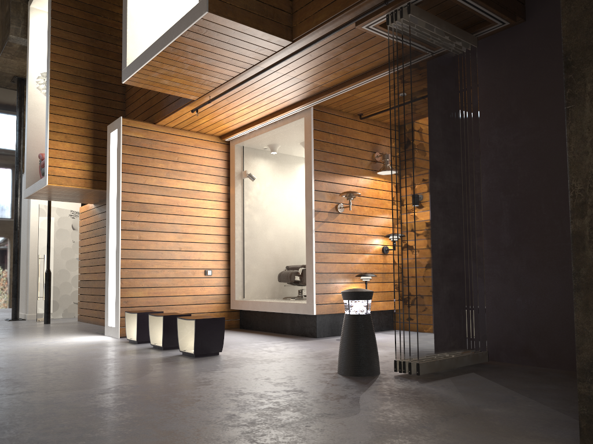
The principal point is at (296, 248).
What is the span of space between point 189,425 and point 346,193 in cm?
448

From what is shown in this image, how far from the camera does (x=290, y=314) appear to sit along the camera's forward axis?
7.19m

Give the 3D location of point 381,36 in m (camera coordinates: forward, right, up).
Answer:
(4.71, 0.78, 1.95)

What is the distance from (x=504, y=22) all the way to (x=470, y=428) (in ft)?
11.7

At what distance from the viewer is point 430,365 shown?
4028 mm

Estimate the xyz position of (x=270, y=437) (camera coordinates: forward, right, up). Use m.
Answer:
(2.51, -0.13, -0.93)

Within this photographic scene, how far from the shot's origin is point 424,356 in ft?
13.1

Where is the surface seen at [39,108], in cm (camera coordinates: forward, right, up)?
(897, -449, 244)

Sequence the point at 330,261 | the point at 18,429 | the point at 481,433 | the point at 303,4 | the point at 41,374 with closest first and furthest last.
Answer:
the point at 481,433, the point at 18,429, the point at 41,374, the point at 303,4, the point at 330,261

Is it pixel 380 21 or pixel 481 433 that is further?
pixel 380 21

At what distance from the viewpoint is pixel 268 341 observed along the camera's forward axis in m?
6.47

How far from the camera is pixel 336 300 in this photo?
6759mm

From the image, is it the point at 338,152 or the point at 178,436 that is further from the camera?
the point at 338,152

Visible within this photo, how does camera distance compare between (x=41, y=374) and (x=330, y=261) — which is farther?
(x=330, y=261)

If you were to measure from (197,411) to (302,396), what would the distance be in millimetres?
718

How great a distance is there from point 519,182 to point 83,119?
6497 mm

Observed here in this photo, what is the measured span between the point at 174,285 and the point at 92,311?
9.04 ft

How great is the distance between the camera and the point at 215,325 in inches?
207

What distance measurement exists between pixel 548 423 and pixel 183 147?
6.38 m

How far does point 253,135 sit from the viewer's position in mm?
7713

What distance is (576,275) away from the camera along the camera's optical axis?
229 centimetres

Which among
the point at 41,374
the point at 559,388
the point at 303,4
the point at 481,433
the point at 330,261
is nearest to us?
the point at 481,433

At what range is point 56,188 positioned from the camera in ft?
25.9
